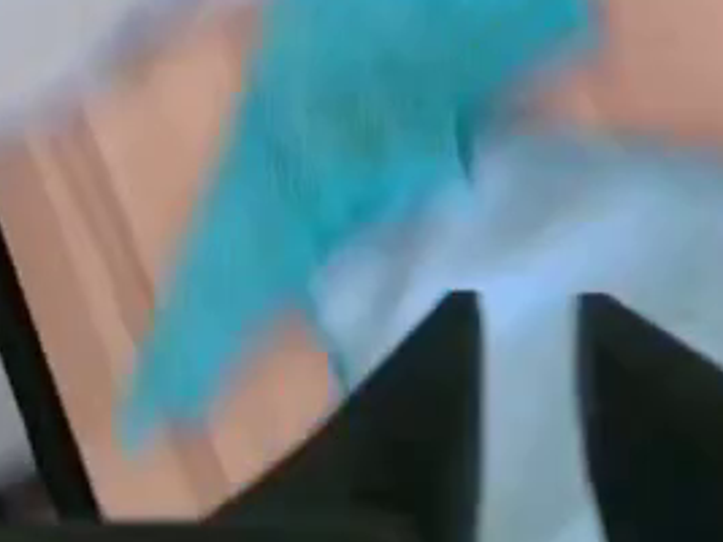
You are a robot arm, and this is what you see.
**What's the depth of the spot at pixel (450,405) in this frame? In centimetres, please. Digits only.**
7.7

**Distance from the spot at pixel (626,134) to the spot at pixel (391,161)? In centimetres, please. Digits only.**
9.3

**For this image, determine the depth of the spot at pixel (391,161). In centimetres, please. Digits only.**
34.5

